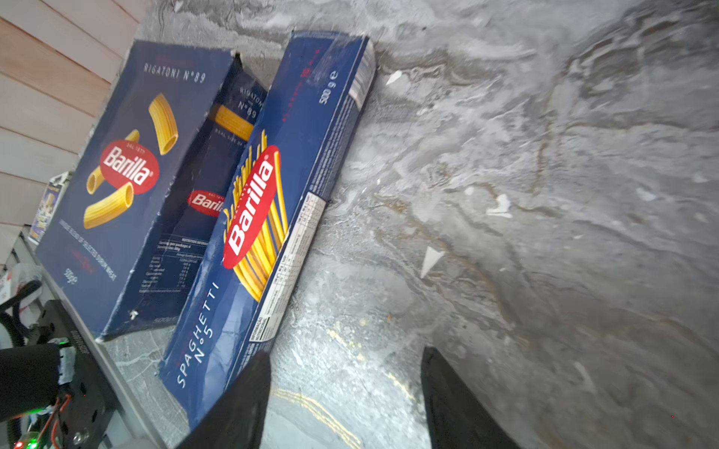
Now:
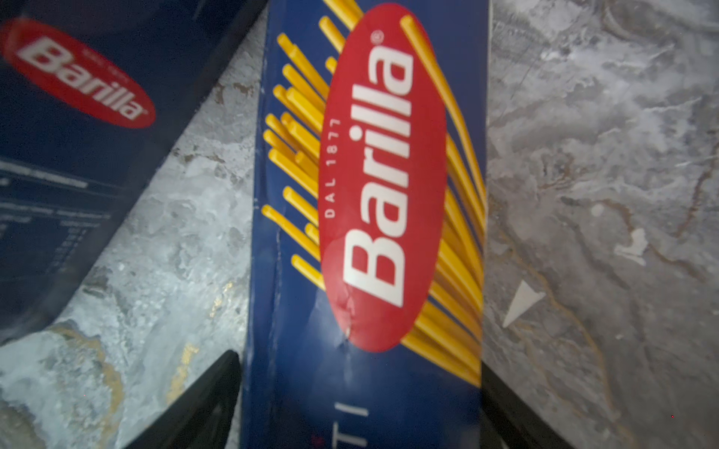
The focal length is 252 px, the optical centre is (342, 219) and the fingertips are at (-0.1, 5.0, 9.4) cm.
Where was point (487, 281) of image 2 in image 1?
[406, 252]
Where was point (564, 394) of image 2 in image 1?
[469, 315]
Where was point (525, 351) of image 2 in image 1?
[437, 291]
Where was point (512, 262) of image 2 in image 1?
[419, 236]
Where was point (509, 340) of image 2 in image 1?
[426, 285]
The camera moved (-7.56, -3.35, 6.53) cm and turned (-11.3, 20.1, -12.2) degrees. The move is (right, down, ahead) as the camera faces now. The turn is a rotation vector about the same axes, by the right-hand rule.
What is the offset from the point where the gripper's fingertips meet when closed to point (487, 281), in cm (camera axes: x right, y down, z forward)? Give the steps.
Same point in image 1: (406, 252)
Lens distortion: small
Without the rotation = (406, 252) rotated by (11.3, -20.1, 12.2) degrees = (314, 205)
Parallax in x = 314 - 487 = -173 px
Pixels from centre = 314 - 342 = -28 px
Depth = (focal length × move right - pixels from centre × move ahead) / parallax = (252 × (-7.56) - (-28) × 6.53) / (-173) = (-1905.12 - (-182.84)) / (-173) = -1722.28 / (-173) = 10.0 cm
Right of the camera ≈ 5.8 cm
Down from the camera ≈ 2.3 cm
From the fingertips = (right, down, depth) - fingertips = (5.8, 2.3, 10.0) - (-0.1, 5.0, 9.4) = (5.9, -2.7, 0.6) cm
Between the fingers? no
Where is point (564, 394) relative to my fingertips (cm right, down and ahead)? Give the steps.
Same point in image 1: (469, 315)
Lens distortion: small
Without the rotation = (469, 315) rotated by (11.3, -20.1, 12.2) degrees = (353, 268)
Parallax in x = 353 - 564 = -211 px
Pixels from centre = 353 - 342 = 11 px
Depth = (focal length × move right - pixels from centre × move ahead) / parallax = (252 × (-7.56) - 11 × 6.53) / (-211) = (-1905.12 - 71.83) / (-211) = -1976.95 / (-211) = 9.4 cm
Right of the camera ≈ 8.3 cm
Down from the camera ≈ 6.1 cm
From the fingertips = (right, down, depth) - fingertips = (8.3, 6.1, 9.4) - (-0.1, 5.0, 9.4) = (8.4, 1.1, 0.0) cm
Between the fingers? no
